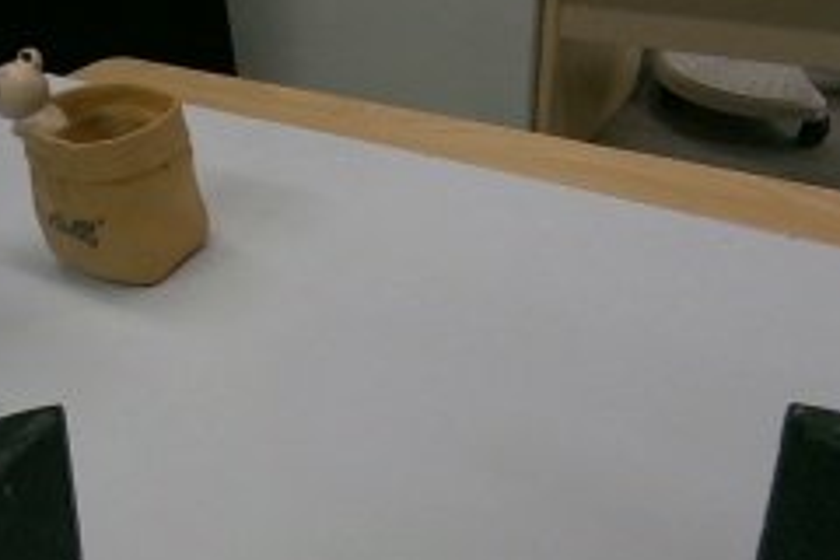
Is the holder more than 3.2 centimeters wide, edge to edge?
Yes
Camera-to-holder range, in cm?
33.8 centimeters
